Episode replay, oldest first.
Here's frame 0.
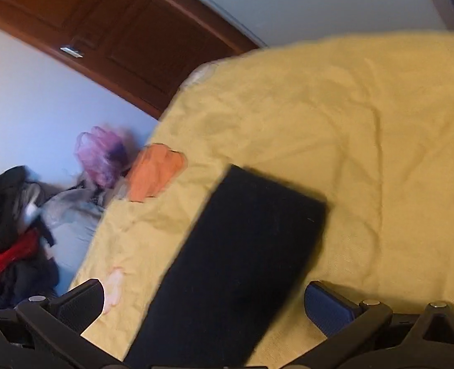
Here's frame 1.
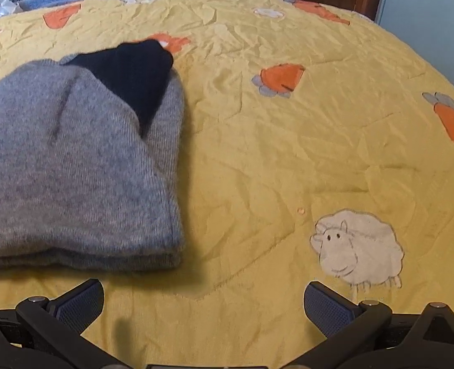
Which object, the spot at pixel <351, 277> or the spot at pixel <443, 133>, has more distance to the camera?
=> the spot at pixel <443, 133>
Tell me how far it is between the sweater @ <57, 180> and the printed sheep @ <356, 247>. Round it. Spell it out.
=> twenty-one centimetres
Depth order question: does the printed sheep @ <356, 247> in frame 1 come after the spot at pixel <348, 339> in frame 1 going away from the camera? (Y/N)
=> Y
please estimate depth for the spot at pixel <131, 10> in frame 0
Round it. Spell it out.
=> one hundred eighty-three centimetres
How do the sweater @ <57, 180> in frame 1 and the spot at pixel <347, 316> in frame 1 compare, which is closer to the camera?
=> the spot at pixel <347, 316> in frame 1
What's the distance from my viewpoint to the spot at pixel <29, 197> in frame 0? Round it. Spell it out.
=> one hundred sixty-six centimetres
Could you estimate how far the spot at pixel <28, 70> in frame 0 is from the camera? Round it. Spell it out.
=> one hundred sixty-eight centimetres
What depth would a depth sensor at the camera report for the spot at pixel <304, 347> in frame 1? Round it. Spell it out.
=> fifteen centimetres
